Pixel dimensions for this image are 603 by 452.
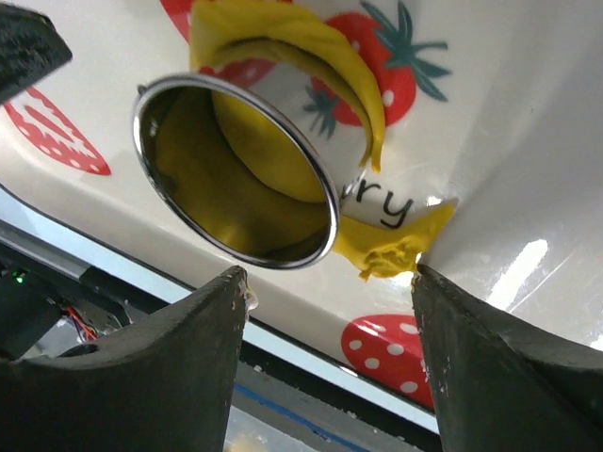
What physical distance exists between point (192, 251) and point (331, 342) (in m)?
0.087

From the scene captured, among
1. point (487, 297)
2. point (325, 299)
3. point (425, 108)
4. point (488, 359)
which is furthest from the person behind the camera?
point (325, 299)

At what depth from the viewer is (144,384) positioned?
0.070m

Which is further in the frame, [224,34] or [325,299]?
[325,299]

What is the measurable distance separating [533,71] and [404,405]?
20.7 centimetres

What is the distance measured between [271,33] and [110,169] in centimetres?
12.9

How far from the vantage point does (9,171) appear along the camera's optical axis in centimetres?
23.8

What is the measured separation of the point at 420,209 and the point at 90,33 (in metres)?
0.127

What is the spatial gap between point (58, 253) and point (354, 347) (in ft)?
0.954

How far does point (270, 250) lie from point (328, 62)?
0.180 ft

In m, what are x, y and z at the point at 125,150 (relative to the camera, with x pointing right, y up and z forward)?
(-0.077, 0.033, 0.184)

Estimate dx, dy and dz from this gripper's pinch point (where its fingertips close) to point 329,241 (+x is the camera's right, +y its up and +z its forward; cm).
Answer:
(-0.3, 1.4, -4.4)

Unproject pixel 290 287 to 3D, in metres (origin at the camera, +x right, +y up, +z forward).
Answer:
(-0.005, -0.030, 0.197)

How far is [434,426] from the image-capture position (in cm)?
23.8

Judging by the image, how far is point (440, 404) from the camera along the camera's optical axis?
0.365 feet

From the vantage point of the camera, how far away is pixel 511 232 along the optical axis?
0.382 feet

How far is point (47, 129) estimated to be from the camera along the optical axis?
20.2cm

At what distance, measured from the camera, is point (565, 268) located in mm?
116

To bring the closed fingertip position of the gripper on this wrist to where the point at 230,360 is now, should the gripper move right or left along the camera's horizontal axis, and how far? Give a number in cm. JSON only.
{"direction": "left", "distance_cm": 3.2}

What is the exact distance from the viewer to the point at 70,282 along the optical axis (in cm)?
36.4

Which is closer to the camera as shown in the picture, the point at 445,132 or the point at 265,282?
the point at 445,132

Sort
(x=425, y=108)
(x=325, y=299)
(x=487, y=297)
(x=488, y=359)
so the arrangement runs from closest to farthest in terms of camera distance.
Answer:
(x=488, y=359), (x=425, y=108), (x=487, y=297), (x=325, y=299)

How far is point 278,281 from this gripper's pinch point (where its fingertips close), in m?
0.054

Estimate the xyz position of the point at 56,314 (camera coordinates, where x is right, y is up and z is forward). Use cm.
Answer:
(-22.4, -8.1, 38.5)

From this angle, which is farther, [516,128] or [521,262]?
[521,262]

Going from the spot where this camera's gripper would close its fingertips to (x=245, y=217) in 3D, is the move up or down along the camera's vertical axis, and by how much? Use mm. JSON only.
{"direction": "up", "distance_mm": 20}

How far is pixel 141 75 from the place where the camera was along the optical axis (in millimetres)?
147
